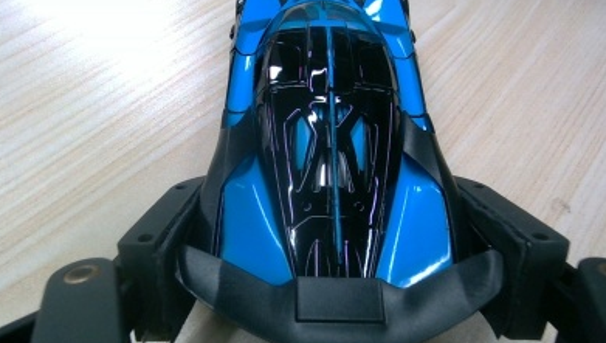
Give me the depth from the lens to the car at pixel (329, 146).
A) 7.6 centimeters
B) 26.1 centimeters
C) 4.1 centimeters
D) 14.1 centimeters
A)
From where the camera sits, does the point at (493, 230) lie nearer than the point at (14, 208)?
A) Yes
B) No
A)
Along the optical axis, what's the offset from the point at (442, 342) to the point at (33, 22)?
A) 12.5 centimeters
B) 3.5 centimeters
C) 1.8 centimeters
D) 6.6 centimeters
D)
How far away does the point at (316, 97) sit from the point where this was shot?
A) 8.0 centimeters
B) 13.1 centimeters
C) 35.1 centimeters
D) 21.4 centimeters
A)
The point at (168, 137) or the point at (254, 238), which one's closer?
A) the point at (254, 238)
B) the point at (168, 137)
A)
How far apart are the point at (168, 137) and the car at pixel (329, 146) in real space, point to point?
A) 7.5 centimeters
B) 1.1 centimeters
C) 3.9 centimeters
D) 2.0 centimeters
A)
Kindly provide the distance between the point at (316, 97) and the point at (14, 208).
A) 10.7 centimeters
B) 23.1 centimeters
A)
